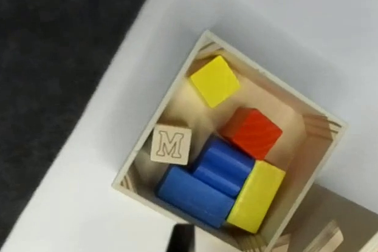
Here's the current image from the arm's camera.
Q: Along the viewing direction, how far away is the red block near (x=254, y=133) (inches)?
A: 13.2 inches
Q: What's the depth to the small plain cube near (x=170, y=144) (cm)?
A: 35.5 centimeters
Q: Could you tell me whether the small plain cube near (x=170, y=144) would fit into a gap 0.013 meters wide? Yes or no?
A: no
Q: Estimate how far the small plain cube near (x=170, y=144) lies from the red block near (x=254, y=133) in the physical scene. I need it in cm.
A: 6.9 centimeters
